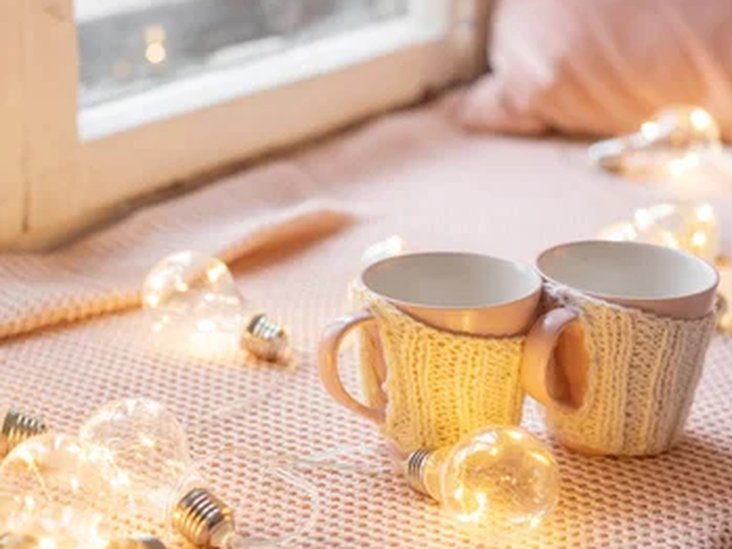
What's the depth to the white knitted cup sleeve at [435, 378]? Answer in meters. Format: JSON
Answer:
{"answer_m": 1.2}
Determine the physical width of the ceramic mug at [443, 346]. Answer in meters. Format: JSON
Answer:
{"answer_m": 0.1}
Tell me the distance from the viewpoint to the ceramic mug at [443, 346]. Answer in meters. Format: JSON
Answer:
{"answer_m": 1.2}
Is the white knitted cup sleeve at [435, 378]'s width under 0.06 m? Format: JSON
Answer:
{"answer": false}
